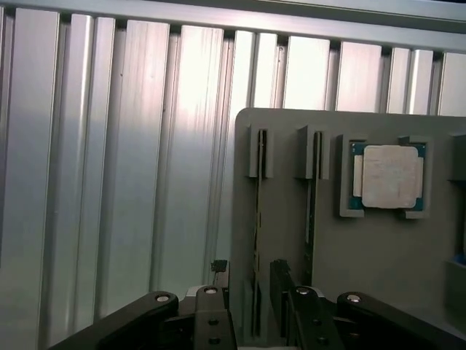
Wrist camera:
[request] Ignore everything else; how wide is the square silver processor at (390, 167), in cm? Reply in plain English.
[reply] To fit around the square silver processor at (390, 167), the fingers should spread 4.2 centimetres.
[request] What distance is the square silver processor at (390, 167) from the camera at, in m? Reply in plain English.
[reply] The camera sees the square silver processor at (390, 167) at a depth of 0.195 metres.
